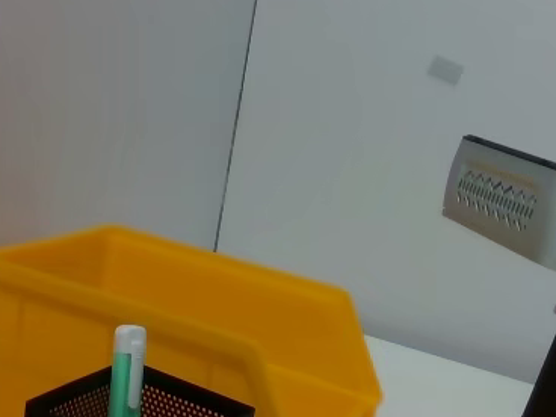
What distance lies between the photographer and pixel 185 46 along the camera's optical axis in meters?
0.80

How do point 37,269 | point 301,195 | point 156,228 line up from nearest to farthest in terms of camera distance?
point 37,269 < point 156,228 < point 301,195

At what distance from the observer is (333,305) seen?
0.59 metres

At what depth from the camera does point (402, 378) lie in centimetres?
79.9

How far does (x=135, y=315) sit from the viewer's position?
0.49m

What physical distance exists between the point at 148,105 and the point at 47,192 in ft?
0.48

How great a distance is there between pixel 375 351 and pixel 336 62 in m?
0.28

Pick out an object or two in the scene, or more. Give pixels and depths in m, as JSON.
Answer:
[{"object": "yellow bin", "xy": [198, 331], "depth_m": 0.472}, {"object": "stick", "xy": [124, 399], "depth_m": 0.414}]

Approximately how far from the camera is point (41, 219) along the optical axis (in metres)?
0.65

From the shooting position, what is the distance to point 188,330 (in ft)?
1.56

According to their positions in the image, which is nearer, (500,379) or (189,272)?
(189,272)

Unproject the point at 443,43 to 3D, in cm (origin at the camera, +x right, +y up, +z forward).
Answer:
(15.6, 15.7, 87.9)

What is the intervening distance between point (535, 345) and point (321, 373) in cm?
37.0

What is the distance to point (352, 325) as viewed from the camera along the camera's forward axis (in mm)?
588

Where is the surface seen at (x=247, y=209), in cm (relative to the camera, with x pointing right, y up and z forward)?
(-3.2, -0.1, 96.1)

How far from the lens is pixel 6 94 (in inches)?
22.88

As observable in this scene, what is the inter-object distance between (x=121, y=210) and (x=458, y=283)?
1.133 feet

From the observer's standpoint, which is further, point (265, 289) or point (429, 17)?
point (429, 17)
